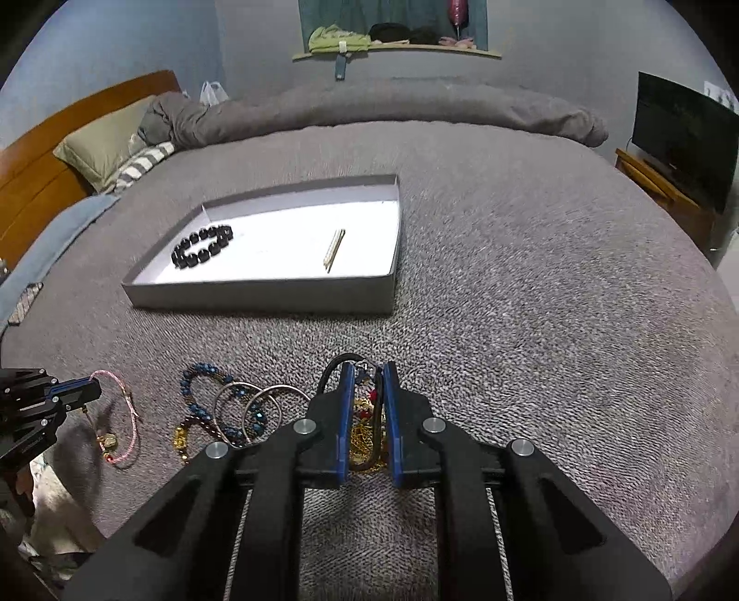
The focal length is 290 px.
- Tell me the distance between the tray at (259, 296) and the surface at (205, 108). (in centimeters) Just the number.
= 115.5
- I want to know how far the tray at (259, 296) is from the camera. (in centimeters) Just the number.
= 19.7
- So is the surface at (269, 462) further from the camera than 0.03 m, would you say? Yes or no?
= yes
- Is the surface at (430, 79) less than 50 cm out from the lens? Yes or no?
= no
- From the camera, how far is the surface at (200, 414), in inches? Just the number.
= 6.3
